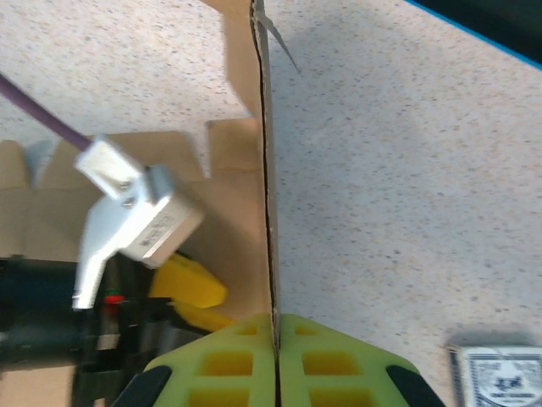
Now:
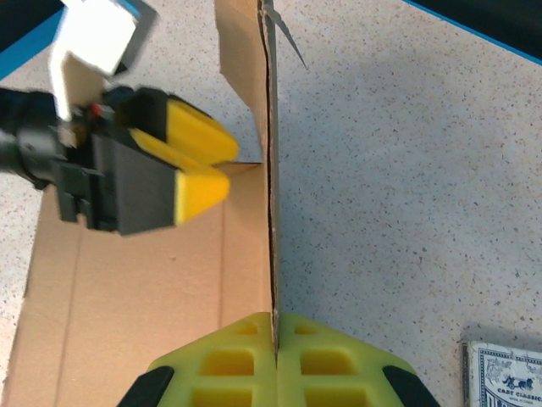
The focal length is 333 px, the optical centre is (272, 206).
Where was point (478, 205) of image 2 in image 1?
[443, 195]
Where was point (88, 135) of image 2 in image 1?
moved
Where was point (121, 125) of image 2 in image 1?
moved
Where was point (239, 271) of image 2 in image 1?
hidden
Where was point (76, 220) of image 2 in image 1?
moved
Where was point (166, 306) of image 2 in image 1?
hidden
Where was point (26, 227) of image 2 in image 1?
out of view
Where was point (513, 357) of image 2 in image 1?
[501, 357]
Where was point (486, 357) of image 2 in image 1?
[476, 362]
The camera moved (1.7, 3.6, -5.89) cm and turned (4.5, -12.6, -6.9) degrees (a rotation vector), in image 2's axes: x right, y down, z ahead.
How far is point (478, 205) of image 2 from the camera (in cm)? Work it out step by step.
Match in image 1: (443, 195)
Lens distortion: small
With the camera's turn undone = (443, 195) rotated by (-4.5, 12.6, 6.9) degrees = (548, 250)
Shift in x = 548 − 478 = 70 px
Pixels from centre = 548 − 272 = 276 px
Depth = (focal length × move right − pixels from centre × move ahead) / shift = (333 × 1.7 − 276 × (-5.89)) / 70 = (566.1 − (-1625.64)) / 70 = 2191.74 / 70 = 31.3 cm
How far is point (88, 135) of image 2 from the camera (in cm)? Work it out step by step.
Match in image 1: it moved, so can't triangulate
Depth ≈ 19.3 cm
